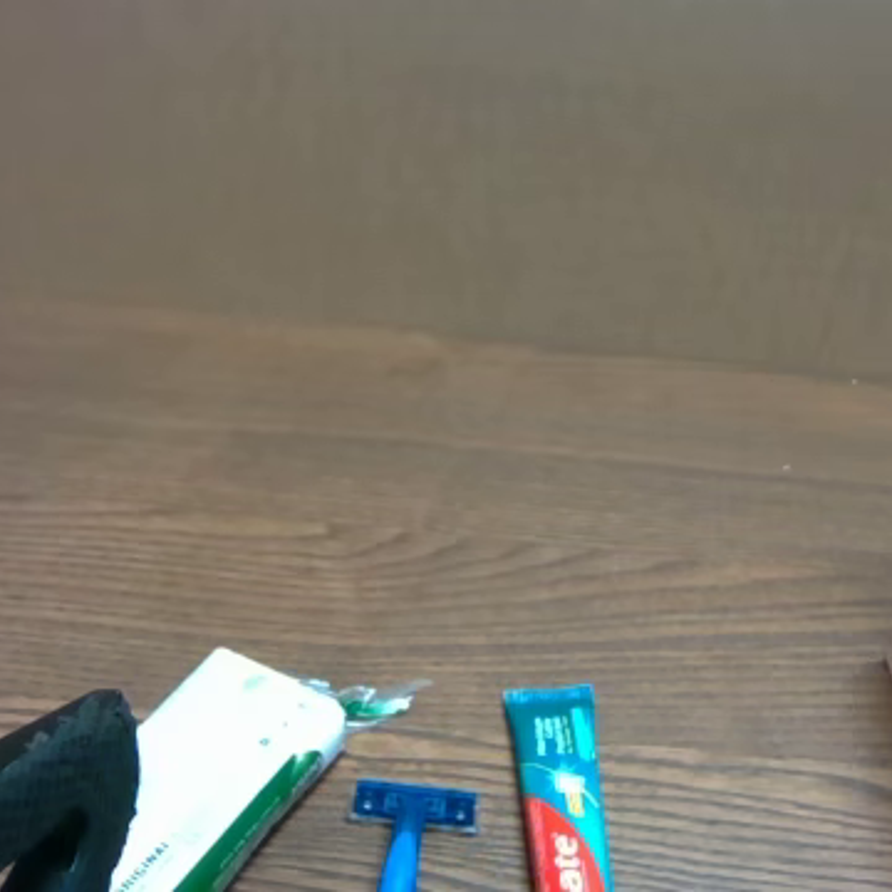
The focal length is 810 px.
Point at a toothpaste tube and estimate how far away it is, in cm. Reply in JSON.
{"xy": [548, 714], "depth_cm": 29.9}
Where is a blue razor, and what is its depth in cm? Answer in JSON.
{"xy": [405, 806], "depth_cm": 26.0}
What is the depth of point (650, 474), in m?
0.475
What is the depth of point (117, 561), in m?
0.359
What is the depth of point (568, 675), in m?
0.331
